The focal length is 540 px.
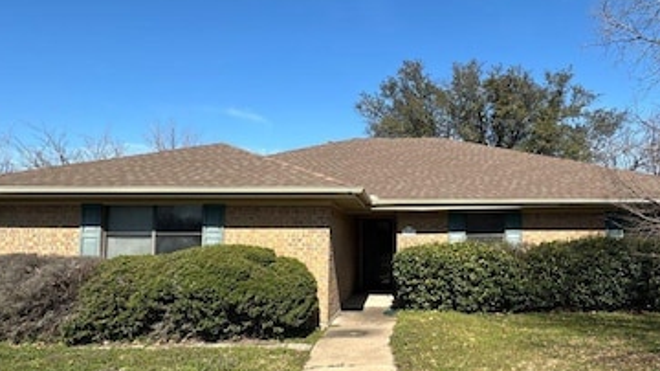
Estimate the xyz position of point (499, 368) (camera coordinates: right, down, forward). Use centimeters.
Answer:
(211, 226, 643)

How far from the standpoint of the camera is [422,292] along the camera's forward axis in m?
10.9

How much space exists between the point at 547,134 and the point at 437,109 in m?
6.94

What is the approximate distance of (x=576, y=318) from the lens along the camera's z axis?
983 cm

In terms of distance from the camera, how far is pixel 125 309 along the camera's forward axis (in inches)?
346

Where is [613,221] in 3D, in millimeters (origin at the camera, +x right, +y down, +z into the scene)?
(6770, 853, 12168)

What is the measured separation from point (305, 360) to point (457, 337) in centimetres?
252

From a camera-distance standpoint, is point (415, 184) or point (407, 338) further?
point (415, 184)

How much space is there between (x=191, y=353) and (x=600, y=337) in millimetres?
6246

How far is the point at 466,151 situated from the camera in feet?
56.3

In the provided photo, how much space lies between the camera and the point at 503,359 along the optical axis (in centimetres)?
687

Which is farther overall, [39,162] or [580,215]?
[39,162]

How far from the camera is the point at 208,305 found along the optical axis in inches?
341

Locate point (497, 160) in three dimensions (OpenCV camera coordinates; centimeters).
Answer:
(505, -74, 1571)

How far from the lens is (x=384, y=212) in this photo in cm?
1359

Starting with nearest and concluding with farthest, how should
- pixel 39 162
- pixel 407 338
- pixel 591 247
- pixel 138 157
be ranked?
pixel 407 338 < pixel 591 247 < pixel 138 157 < pixel 39 162

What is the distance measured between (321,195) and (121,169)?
4549 millimetres

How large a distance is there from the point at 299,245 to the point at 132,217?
346 cm

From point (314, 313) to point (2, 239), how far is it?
672 centimetres

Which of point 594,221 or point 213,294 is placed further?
point 594,221

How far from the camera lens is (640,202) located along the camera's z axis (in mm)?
10951

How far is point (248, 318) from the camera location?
8.77 meters

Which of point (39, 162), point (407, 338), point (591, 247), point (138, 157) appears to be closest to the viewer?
point (407, 338)
